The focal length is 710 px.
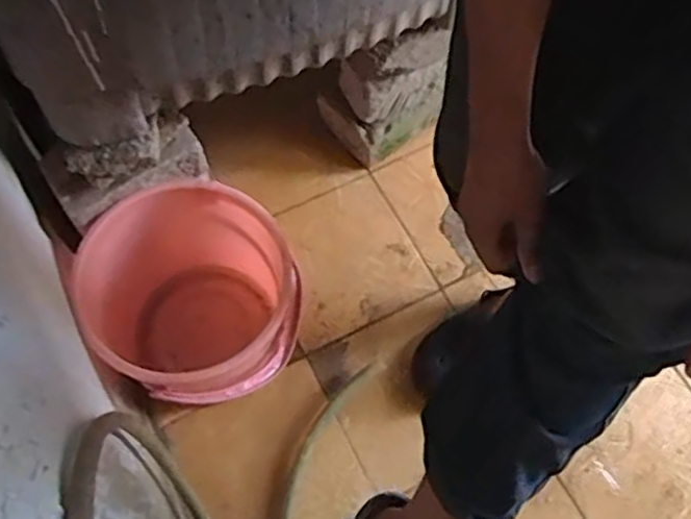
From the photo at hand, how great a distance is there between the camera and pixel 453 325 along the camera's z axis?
1.085 metres

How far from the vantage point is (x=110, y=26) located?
0.705m

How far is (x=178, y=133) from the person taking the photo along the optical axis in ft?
3.051

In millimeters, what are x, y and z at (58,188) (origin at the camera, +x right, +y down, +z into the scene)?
(-383, -95, 936)

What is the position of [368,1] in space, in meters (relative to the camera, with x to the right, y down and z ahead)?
(0.027, -0.294, 0.811)

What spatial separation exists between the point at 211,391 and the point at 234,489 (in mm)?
202

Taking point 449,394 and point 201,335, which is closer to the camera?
point 449,394

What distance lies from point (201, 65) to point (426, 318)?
54.1 cm

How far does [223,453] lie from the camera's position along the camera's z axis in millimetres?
1035

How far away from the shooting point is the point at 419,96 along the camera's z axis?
1150mm

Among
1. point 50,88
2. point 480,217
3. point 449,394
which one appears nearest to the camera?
point 480,217

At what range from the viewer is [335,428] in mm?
1034

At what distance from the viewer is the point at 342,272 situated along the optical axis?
3.820 feet

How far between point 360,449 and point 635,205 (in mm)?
648

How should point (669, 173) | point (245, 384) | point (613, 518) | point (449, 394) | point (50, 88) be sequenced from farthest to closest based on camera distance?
point (613, 518)
point (245, 384)
point (50, 88)
point (449, 394)
point (669, 173)

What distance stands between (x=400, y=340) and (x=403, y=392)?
0.268ft

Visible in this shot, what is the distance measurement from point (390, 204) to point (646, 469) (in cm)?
56.2

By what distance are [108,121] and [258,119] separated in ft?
1.432

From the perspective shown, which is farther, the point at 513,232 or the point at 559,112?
the point at 513,232

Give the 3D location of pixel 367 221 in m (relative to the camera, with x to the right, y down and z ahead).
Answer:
(0.038, -0.064, 1.204)

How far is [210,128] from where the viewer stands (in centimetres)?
120.6

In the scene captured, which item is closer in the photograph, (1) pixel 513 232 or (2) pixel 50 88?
(1) pixel 513 232

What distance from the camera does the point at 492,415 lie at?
64.2 cm
